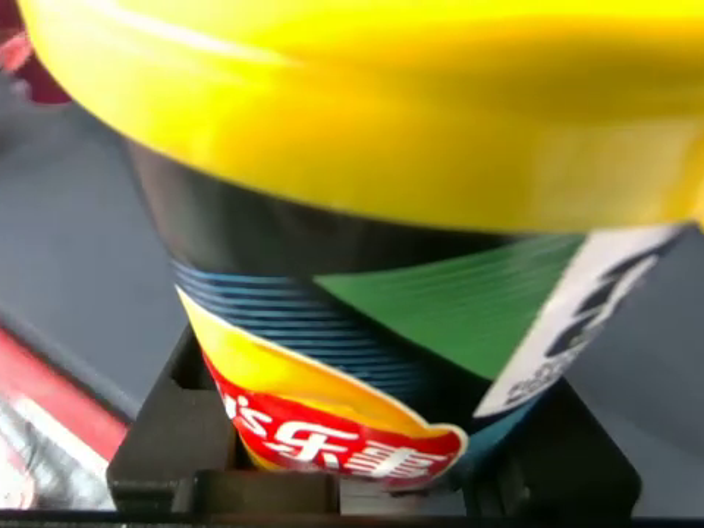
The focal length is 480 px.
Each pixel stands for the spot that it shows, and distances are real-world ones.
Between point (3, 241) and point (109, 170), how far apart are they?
86mm

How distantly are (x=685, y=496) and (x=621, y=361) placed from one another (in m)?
0.07

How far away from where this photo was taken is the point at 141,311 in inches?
10.92

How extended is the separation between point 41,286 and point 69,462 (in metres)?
0.10

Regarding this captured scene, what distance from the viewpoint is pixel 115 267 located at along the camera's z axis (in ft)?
0.96

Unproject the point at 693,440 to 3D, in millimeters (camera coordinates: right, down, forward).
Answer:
(175, 92, 269)

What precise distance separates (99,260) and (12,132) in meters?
0.15

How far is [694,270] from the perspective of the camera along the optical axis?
0.34m

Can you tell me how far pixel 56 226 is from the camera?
306 mm

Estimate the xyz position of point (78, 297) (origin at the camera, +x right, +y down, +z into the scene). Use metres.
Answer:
(-0.164, 0.020, 0.277)

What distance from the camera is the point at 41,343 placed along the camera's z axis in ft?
0.84

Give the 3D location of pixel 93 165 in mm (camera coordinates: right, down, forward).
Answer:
(-191, -73, 343)

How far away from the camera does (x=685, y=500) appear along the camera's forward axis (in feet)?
0.82

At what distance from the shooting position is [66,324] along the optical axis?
0.27 meters

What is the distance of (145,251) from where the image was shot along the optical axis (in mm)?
303

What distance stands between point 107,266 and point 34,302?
0.151ft

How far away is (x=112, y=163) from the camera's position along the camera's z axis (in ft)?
1.13

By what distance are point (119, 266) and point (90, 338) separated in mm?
52
